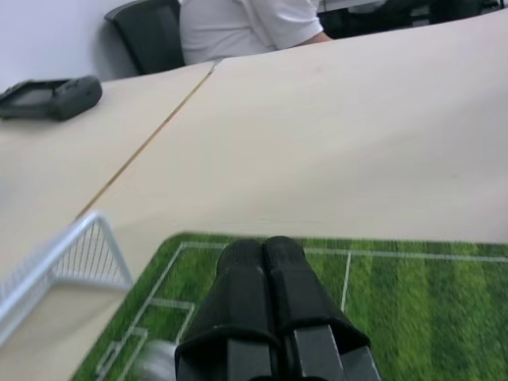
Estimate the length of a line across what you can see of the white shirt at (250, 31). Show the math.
True size ~ 35.5 cm
Opposite edges: (180, 31), (320, 31)
Apparent size = 320 - 180 = 140 px
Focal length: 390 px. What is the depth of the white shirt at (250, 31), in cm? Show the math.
Depth = focal length * true size / apparent size = 390 * 35.5 / 140 = 98.9 cm
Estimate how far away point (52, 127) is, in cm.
61.5
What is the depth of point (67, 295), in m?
0.269
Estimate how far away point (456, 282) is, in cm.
19.0
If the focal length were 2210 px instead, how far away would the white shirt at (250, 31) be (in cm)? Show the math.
Depth = focal length * true size / apparent size = 2210 * 35.5 / 140 = 560.4 cm
